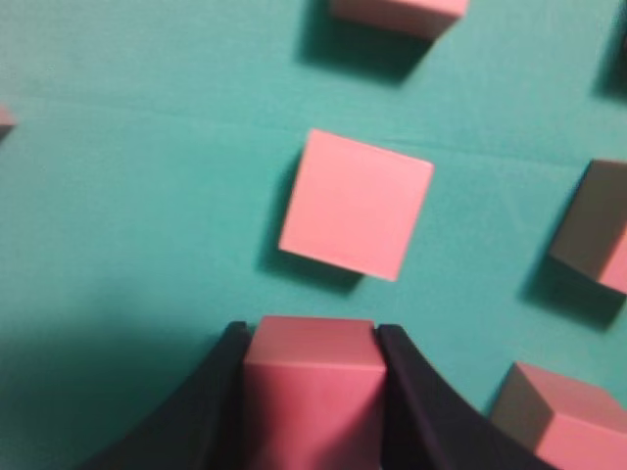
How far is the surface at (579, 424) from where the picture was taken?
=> Approximately 5.3 in.
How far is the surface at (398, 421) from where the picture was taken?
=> Approximately 3.1 in.
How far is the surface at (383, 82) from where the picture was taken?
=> Approximately 5.6 in.
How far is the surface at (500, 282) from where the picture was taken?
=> Approximately 6.1 in.
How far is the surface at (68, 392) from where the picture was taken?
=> Approximately 6.7 in.
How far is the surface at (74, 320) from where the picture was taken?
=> Approximately 6.5 in.
